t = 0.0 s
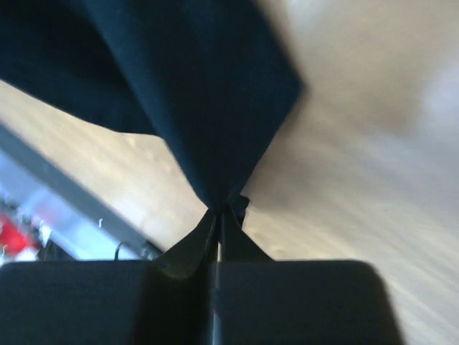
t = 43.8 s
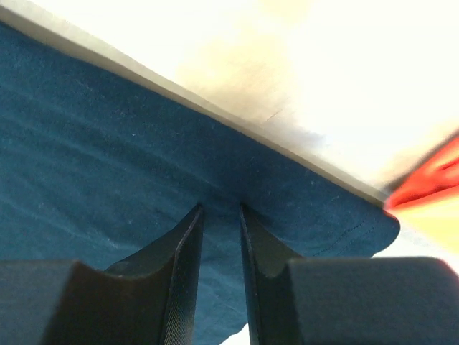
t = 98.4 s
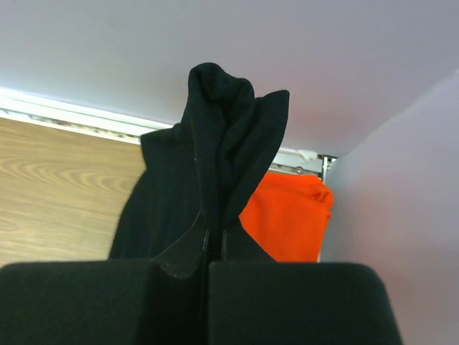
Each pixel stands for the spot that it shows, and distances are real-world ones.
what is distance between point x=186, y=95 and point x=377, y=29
8 inches
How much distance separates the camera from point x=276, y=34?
9 inches
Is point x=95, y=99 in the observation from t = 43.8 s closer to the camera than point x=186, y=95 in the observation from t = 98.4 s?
yes
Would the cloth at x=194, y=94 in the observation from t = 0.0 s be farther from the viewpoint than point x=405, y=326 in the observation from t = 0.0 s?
no
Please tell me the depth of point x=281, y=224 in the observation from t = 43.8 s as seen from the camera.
6 inches
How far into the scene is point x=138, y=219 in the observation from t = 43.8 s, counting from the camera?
6 inches
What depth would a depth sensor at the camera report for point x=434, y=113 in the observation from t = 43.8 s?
4 inches
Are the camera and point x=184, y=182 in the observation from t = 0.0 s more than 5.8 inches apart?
yes
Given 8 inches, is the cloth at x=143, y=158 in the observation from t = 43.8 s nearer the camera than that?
yes
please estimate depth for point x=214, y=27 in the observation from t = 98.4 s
9 inches
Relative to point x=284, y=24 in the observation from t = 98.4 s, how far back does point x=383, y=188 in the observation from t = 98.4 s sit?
4 inches
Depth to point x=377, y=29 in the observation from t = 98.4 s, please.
9 inches
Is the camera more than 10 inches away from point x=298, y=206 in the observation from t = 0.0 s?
no
